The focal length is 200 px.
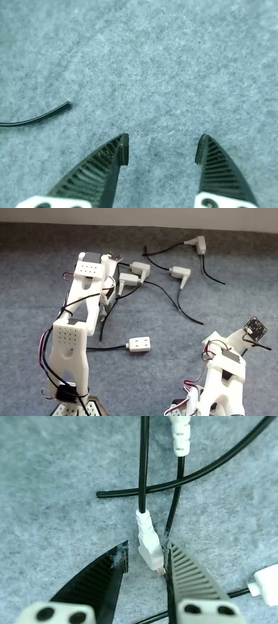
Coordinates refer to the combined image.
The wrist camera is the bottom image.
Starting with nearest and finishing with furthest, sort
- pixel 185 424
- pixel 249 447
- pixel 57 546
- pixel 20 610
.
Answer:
pixel 185 424
pixel 249 447
pixel 57 546
pixel 20 610

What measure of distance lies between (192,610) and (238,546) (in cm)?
9.1

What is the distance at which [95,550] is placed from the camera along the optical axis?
0.478ft

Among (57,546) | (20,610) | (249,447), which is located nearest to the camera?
(249,447)

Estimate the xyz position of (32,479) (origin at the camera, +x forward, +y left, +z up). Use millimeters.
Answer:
(115, 62, 24)

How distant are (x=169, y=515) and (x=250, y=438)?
6.0 cm

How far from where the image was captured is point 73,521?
0.131 meters

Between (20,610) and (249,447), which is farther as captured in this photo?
(20,610)

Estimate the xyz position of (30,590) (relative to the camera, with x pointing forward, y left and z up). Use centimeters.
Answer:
(17.0, 9.4, -6.1)

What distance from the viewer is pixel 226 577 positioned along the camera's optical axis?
0.166 m

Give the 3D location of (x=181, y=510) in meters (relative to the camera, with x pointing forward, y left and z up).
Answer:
(0.128, -0.027, 0.006)

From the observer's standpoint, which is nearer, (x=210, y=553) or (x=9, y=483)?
(x=9, y=483)

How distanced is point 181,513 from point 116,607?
0.378ft

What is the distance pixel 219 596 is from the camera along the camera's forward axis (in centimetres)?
8.1

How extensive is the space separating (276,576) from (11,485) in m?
0.198

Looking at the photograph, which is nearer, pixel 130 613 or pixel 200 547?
pixel 200 547

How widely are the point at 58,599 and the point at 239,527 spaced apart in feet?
0.393

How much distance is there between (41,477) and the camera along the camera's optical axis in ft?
0.375

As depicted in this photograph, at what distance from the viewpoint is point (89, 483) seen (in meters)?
0.117

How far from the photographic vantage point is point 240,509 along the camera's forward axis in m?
0.128

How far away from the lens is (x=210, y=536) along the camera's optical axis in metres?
0.140

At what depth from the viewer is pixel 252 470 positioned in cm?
11.4
